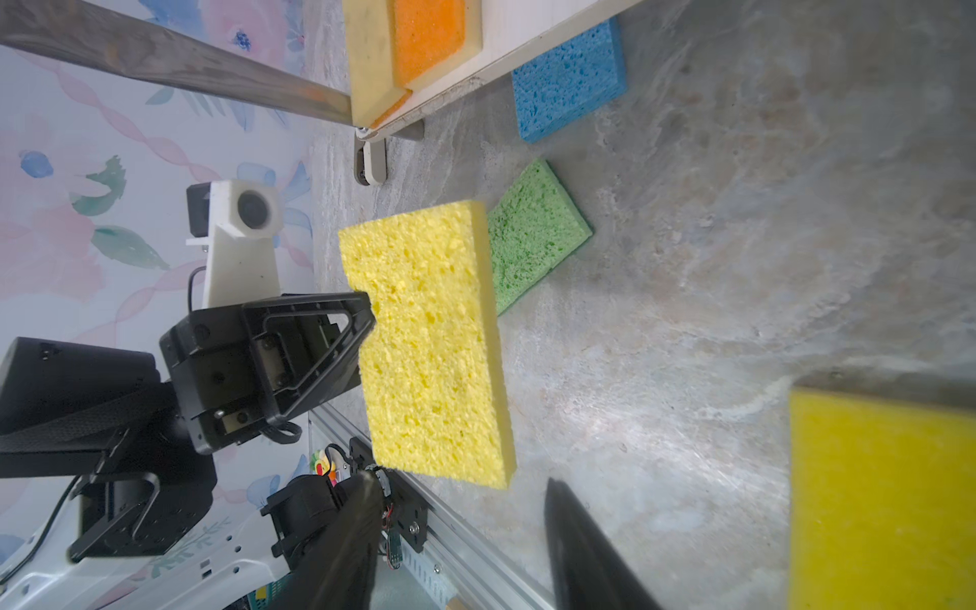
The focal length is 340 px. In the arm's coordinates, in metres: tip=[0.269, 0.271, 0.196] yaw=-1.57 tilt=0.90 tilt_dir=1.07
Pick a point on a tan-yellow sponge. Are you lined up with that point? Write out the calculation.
Tan-yellow sponge: at (418, 257)
Spot straight below the gripper: (669, 372)
Gap right in the picture ≈ -0.065 m
Gap up in the picture ≈ 0.066 m
Picture right, in the arm's axes = (cos(yaw), sin(yaw)) = (cos(-1.57), sin(-1.57)) = (0.001, -1.000)
Picture up, in the arm's axes = (-sin(yaw), cos(yaw)) = (1.000, 0.001)
Move = gap right * picture right + gap up * picture up = -0.065 * (0.001, -1.000) + 0.066 * (1.000, 0.001) = (0.066, 0.065) m
Goal = tip + move = (0.269, 0.271) + (0.066, 0.065) = (0.335, 0.336) m
Length of the move = sqrt(0.066^2 + 0.065^2) = 0.093 m
Lined up (within 0.02 m)? 0.093 >= 0.02, so no
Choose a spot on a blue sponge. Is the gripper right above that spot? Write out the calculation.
Blue sponge: at (574, 77)
Spot straight below the gripper: (669, 372)
Gap right in the picture ≈ -0.058 m
Gap up in the picture ≈ 0.183 m
Picture right, in the arm's axes = (cos(yaw), sin(yaw)) = (cos(-1.57), sin(-1.57)) = (0.001, -1.000)
Picture up, in the arm's axes = (-sin(yaw), cos(yaw)) = (1.000, 0.001)
Move = gap right * picture right + gap up * picture up = -0.058 * (0.001, -1.000) + 0.183 * (1.000, 0.001) = (0.183, 0.058) m
Goal = tip + move = (0.269, 0.271) + (0.183, 0.058) = (0.452, 0.329) m
Length of the move = sqrt(0.183^2 + 0.058^2) = 0.192 m
Lined up (within 0.02 m)? 0.192 >= 0.02, so no
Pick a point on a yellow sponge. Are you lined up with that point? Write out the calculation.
Yellow sponge: at (377, 96)
Spot straight below the gripper: (669, 372)
Gap right in the picture ≈ -0.193 m
Gap up in the picture ≈ 0.195 m
Picture right, in the arm's axes = (cos(yaw), sin(yaw)) = (cos(-1.57), sin(-1.57)) = (0.001, -1.000)
Picture up, in the arm's axes = (-sin(yaw), cos(yaw)) = (1.000, 0.001)
Move = gap right * picture right + gap up * picture up = -0.193 * (0.001, -1.000) + 0.195 * (1.000, 0.001) = (0.195, 0.193) m
Goal = tip + move = (0.269, 0.271) + (0.195, 0.193) = (0.464, 0.464) m
Length of the move = sqrt(0.195^2 + 0.193^2) = 0.274 m
Lined up (within 0.02 m)? 0.274 >= 0.02, so no
